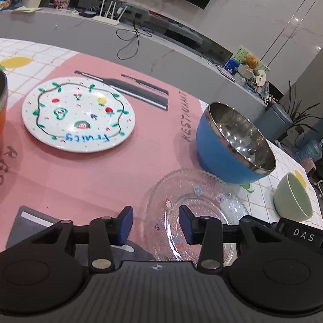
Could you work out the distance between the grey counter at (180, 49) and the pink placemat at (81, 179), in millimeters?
Around 1324 mm.

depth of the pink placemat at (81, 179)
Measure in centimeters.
Around 15.9 cm.

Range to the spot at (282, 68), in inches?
Around 50.6 in.

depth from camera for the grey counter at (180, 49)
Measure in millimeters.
Around 1169 mm.

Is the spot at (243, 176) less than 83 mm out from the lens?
Nope.

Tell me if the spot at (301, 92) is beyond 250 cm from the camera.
Nope.

